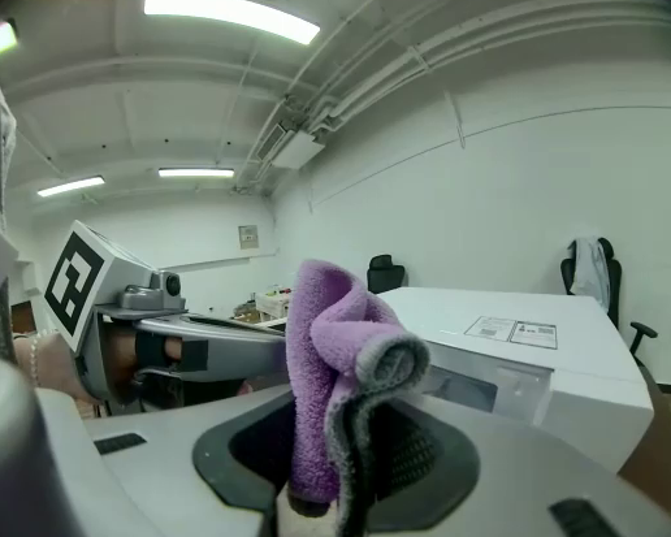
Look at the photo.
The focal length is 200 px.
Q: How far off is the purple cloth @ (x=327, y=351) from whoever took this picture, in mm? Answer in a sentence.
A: The distance between the lens and the purple cloth @ (x=327, y=351) is 72 millimeters.
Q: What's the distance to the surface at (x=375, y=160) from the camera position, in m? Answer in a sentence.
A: The surface at (x=375, y=160) is at a depth of 2.319 meters.
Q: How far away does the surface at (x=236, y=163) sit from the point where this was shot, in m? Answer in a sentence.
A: Measured from the camera, the surface at (x=236, y=163) is 3.458 meters away.
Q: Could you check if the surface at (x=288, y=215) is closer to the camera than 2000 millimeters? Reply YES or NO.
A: NO
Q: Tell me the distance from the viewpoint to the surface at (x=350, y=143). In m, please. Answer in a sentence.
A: The z-distance from the camera to the surface at (x=350, y=143) is 2.620 meters.
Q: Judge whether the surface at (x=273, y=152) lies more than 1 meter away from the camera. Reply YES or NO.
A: YES
